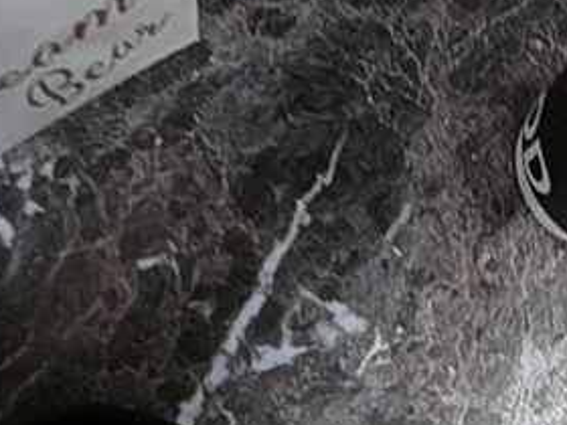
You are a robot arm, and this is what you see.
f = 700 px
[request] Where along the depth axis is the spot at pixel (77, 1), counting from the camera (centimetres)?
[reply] approximately 19.2 cm
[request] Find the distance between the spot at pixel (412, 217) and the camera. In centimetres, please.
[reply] approximately 26.0 cm
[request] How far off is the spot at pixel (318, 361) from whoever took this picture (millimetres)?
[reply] approximately 243 mm
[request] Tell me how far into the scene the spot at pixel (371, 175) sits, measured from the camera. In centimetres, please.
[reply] approximately 26.2 cm
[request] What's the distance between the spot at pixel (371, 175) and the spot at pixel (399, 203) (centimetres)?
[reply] approximately 1.5 cm
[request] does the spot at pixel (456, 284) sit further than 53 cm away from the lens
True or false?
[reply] false
